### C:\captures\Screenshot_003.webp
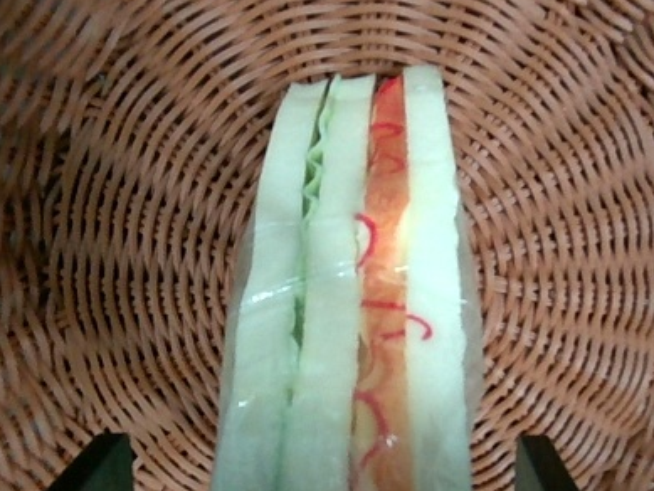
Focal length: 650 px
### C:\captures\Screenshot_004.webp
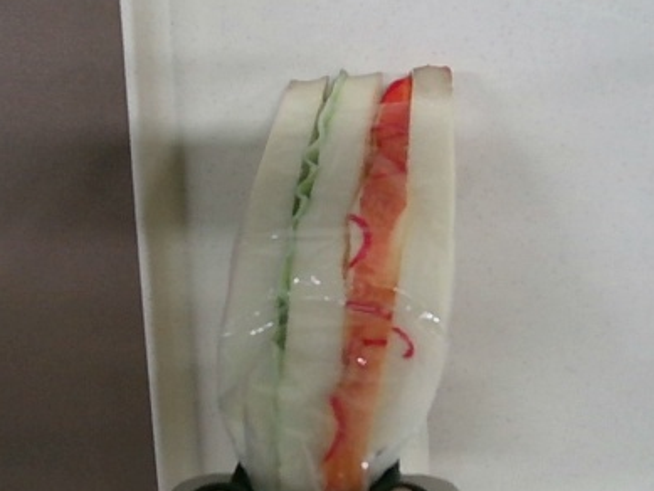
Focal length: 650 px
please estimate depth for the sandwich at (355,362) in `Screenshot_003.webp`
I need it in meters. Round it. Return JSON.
{"value_m": 0.14}
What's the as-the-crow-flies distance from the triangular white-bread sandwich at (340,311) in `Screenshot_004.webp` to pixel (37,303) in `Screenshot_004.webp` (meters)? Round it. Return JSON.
{"value_m": 0.13}
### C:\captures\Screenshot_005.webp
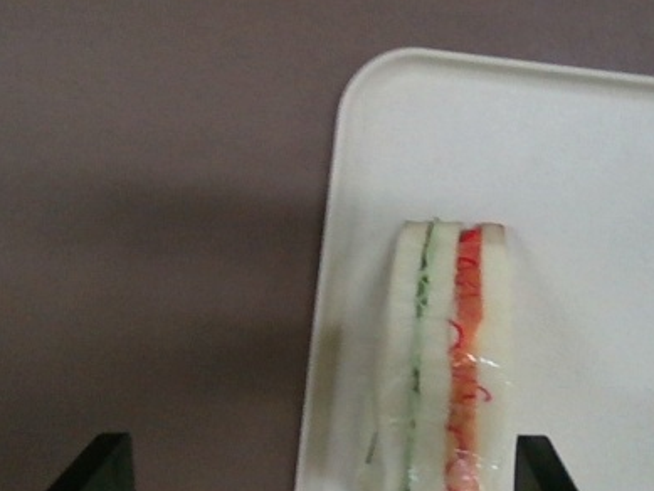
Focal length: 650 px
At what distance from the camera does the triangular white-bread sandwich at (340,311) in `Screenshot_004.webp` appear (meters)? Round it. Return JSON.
{"value_m": 0.14}
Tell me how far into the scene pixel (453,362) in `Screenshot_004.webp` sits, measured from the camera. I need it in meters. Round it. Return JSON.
{"value_m": 0.21}
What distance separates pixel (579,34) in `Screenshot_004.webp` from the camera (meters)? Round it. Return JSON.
{"value_m": 0.18}
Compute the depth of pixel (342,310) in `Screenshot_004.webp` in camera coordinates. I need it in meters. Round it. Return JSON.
{"value_m": 0.14}
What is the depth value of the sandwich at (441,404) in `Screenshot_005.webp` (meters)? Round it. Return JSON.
{"value_m": 0.25}
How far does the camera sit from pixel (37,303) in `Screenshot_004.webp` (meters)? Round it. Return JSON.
{"value_m": 0.23}
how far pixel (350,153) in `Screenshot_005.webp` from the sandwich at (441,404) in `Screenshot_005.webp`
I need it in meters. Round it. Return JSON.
{"value_m": 0.12}
